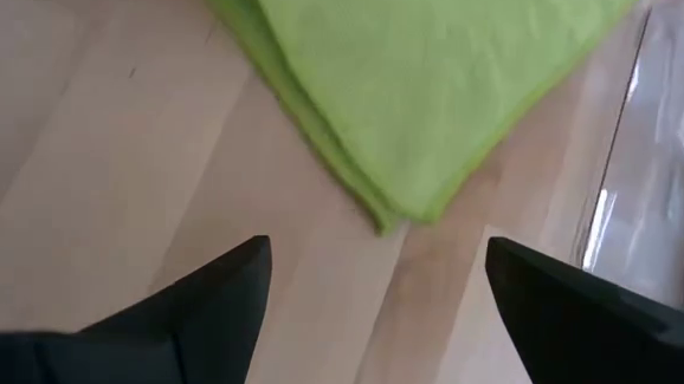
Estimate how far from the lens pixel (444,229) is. about 19.2 cm
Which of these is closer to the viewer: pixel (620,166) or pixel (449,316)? pixel (449,316)
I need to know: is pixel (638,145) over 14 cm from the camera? yes
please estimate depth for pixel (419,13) about 17.9 cm
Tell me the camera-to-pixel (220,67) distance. about 13.7 cm
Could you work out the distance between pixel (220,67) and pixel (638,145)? about 30.4 cm
